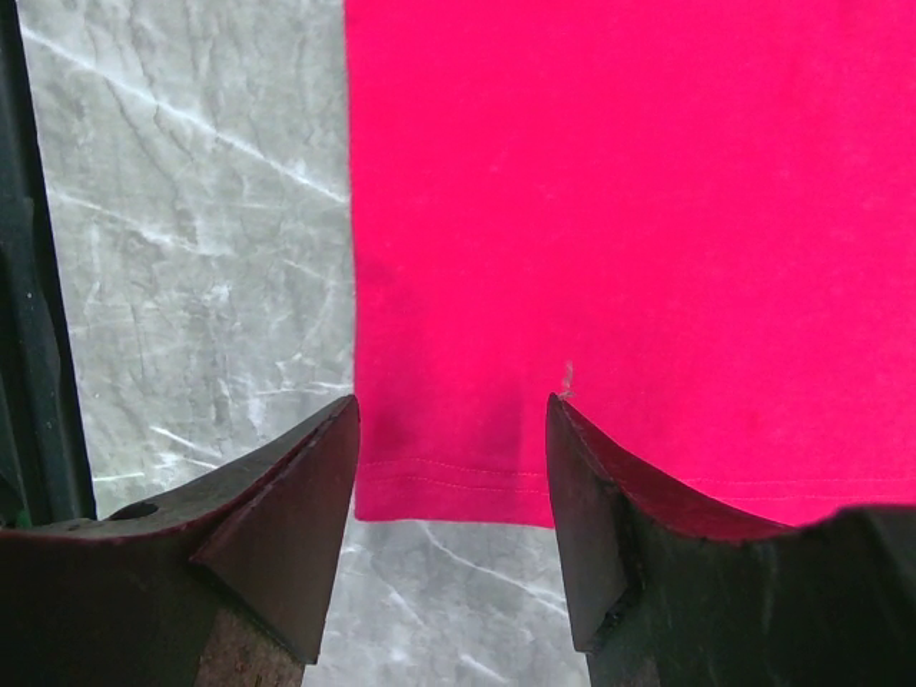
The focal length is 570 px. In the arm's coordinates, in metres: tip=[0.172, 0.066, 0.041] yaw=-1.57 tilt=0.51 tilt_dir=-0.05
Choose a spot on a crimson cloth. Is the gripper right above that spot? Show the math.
Crimson cloth: pixel (640, 208)
Spot straight below the gripper: (450, 360)
Gap right in the picture ≈ 0.056 m
Gap up in the picture ≈ 0.047 m
Picture right, in the arm's axes = (cos(yaw), sin(yaw)) = (cos(-1.57), sin(-1.57)) = (0.001, -1.000)
Picture up, in the arm's axes = (-sin(yaw), cos(yaw)) = (1.000, 0.001)
Move = gap right × picture right + gap up × picture up = 0.056 × (0.001, -1.000) + 0.047 × (1.000, 0.001) = (0.047, -0.056) m
New position = tip + move = (0.172, 0.066) + (0.047, -0.056) = (0.219, 0.010) m
Distance to move = √(0.047² + (-0.056)²) = 0.073 m
Lined up (within 0.02 m)? 0.073 ≥ 0.02, so no
